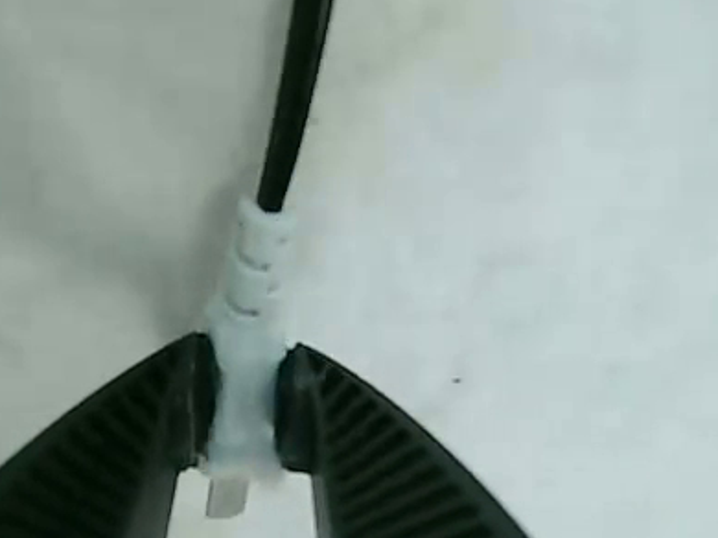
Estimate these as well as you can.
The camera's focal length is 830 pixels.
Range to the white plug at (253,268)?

It's about 0.117 m away.

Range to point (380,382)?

It's about 0.138 m away.

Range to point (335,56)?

It's about 0.100 m away.

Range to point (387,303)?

It's about 0.126 m away.

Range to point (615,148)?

It's about 0.110 m away.

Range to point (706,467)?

It's about 0.154 m away.

